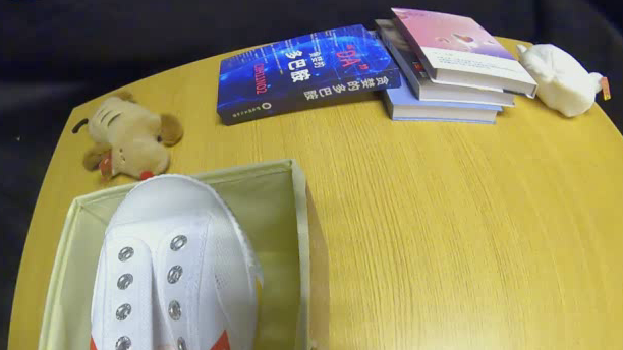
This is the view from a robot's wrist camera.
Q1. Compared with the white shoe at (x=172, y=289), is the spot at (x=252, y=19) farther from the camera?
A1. yes

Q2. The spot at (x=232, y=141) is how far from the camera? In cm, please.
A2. 48.4 cm

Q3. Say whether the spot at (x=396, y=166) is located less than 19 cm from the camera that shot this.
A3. no

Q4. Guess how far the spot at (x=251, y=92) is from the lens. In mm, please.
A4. 480 mm

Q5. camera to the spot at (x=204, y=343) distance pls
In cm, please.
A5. 10.7 cm

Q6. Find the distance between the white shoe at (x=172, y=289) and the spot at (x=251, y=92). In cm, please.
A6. 41.0 cm

